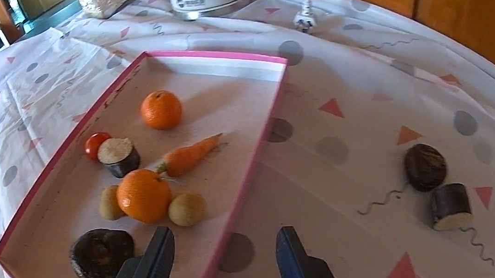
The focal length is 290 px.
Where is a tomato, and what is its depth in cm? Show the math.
Position in the image: (93, 143)
Edge pixels: (87, 157), (102, 131)
Apparent span = sqrt((102 - 87)**2 + (157 - 131)**2) = 30 px
Physical span ~ 2.9 cm
Distance = focal length * physical span / apparent span = 290 * 2.9 / 30 = 28.0 cm
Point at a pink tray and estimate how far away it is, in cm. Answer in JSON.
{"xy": [254, 154], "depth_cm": 21.0}
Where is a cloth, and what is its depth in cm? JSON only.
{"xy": [369, 94], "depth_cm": 27.6}
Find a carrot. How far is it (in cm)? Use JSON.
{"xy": [190, 155], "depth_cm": 23.6}
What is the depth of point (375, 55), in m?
0.279
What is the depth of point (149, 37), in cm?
42.1
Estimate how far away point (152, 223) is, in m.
0.206
